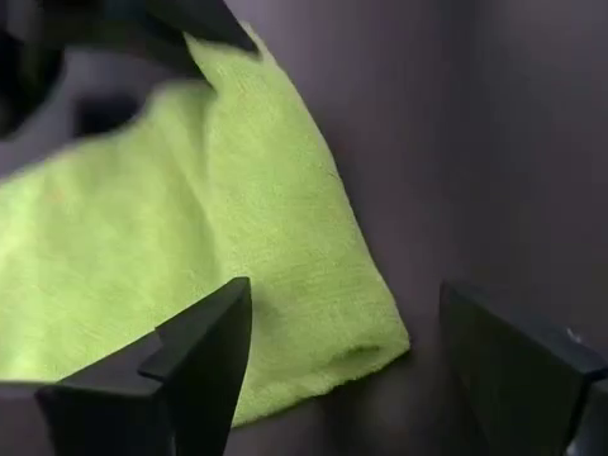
### What distance separates the spot at pixel x=60, y=369 from the camera? Tell me briefly.
16.5 cm or so.

### What's the camera depth reading for the spot at pixel x=158, y=152? Tell me briefly.
Estimated at 19.7 cm.

### Compared with the spot at pixel x=371, y=290, is the spot at pixel x=428, y=24 closer to the camera?
nope

